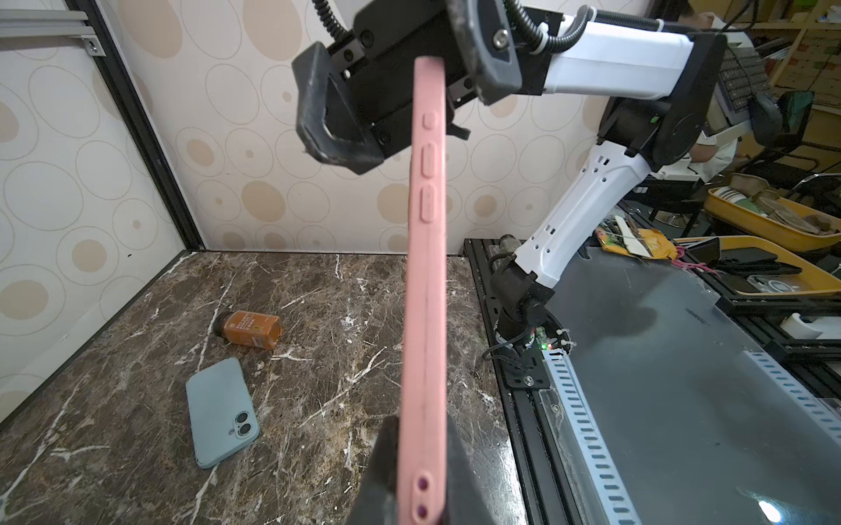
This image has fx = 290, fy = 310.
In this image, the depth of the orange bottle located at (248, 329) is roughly 49.2 cm.
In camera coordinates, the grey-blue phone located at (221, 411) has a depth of 42.0 cm.
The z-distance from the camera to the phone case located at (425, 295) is 7.4 cm.
